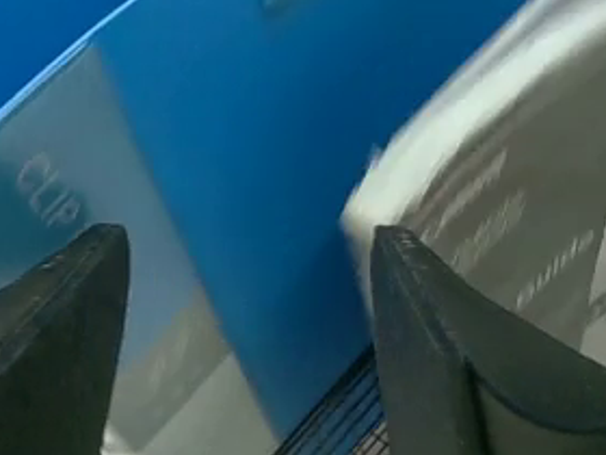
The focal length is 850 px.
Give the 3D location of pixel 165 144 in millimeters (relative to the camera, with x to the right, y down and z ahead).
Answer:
(-23, -14, 143)

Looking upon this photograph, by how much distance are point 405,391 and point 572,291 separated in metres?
0.15

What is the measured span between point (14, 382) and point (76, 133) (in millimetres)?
49

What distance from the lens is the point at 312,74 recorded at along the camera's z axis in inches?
6.37

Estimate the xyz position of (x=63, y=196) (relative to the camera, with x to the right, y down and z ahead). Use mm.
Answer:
(-37, -5, 131)

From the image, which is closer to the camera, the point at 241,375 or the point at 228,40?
the point at 228,40

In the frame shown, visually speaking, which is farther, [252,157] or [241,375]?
[241,375]

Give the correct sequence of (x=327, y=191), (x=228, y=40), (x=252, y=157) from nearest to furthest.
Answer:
(x=228, y=40) < (x=252, y=157) < (x=327, y=191)

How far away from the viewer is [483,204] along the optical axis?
18.1 centimetres

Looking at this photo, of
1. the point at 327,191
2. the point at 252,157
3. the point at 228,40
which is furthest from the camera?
the point at 327,191

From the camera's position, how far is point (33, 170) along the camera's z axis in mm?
125

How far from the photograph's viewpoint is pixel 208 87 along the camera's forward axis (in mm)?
144

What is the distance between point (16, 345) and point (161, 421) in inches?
4.03

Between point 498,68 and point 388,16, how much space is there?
25mm

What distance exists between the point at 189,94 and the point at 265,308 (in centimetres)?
6.8

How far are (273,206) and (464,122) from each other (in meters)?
0.04

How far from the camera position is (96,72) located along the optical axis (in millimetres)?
125

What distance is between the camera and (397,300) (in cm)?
12.2

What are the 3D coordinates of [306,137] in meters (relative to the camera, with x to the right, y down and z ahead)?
(0.001, -0.018, 0.170)

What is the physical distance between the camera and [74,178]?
0.13 metres

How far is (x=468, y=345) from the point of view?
0.09 m

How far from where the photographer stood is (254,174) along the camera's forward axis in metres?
0.17
